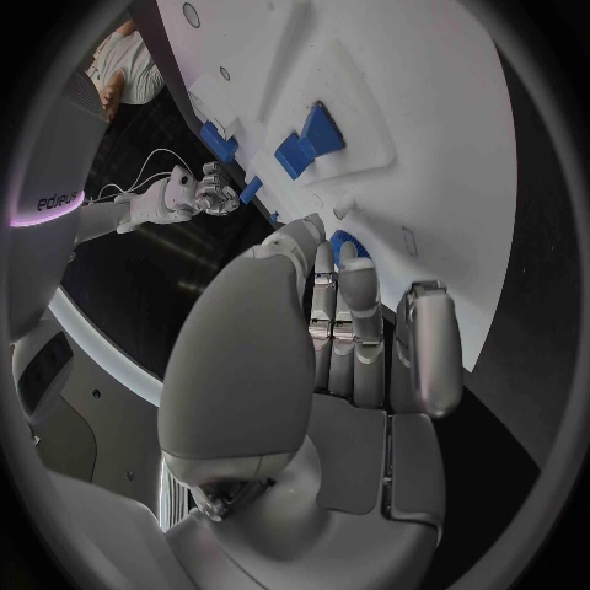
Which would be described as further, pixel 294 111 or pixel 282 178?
pixel 282 178

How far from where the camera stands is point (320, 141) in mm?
68

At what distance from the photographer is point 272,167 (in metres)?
0.190

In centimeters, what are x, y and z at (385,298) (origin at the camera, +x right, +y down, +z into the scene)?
(11.5, 0.1, 20.2)

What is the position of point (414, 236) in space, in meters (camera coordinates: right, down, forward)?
(0.075, -0.031, 0.089)

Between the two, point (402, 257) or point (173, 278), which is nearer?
point (402, 257)

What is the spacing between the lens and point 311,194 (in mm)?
169

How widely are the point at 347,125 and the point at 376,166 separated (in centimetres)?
2.1

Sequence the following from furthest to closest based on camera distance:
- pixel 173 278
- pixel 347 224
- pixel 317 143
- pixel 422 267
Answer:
1. pixel 173 278
2. pixel 347 224
3. pixel 422 267
4. pixel 317 143

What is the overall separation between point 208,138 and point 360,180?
243 mm

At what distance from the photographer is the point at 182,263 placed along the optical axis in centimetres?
87.8

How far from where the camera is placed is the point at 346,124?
6.1 centimetres

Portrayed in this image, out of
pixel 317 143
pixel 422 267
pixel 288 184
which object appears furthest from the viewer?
pixel 288 184

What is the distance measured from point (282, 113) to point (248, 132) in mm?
99

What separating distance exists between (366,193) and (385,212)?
0.016 meters

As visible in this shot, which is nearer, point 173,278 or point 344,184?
point 344,184

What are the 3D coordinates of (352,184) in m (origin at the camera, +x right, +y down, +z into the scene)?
(0.039, -0.064, 0.105)

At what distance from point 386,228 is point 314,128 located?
0.076 m

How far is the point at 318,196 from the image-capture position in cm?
15.8

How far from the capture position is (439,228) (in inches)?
2.64

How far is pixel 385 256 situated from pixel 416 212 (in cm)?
6.4

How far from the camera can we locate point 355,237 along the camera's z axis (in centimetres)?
16.0

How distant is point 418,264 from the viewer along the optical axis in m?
0.104
